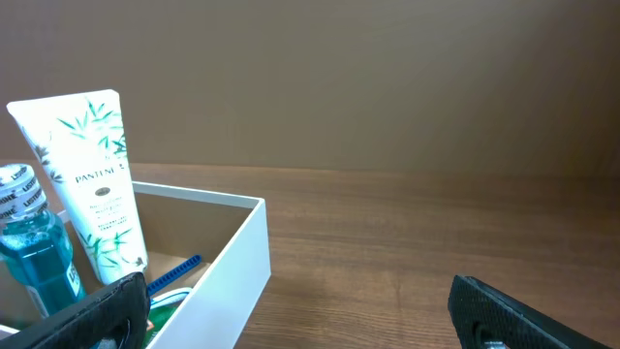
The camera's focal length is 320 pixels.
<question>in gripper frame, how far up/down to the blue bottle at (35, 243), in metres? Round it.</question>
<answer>It's 0.06 m down in the gripper's frame.</answer>
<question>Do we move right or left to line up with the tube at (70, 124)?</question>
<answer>Left, I think.</answer>
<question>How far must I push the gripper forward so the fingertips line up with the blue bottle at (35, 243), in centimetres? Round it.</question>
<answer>10 cm.</answer>
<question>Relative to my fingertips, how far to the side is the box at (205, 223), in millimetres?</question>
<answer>That's 116 mm to the left.</answer>
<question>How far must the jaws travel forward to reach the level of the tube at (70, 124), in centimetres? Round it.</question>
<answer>18 cm ahead.</answer>
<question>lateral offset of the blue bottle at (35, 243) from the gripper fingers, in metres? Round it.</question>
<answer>Should be 0.19 m to the left.</answer>
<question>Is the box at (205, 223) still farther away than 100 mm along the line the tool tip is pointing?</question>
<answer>Yes.</answer>
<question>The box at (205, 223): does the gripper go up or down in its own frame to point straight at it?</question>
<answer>Move the gripper down.</answer>
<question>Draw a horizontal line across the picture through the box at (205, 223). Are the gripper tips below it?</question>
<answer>Yes.</answer>
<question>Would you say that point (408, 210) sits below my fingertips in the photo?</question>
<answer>No.</answer>
